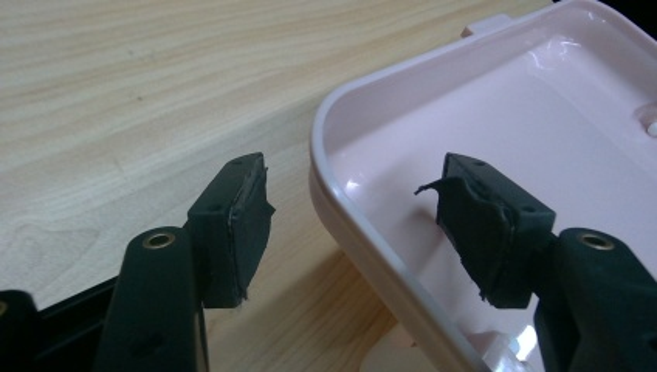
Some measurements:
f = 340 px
the spot at <527, 250> camera distance (inches):
3.0
the spot at <333, 33> depth value (inches):
9.9
camera-to-spot at <290, 37> distance (inches):
9.2
shallower of the spot at <163, 315> and the spot at <172, 223>:
spot at <163, 315>
point-to-point distance the spot at <346, 354>–the spot at <152, 171> (inches):
5.2
viewer distance to the spot at <346, 354> (inches):
6.5
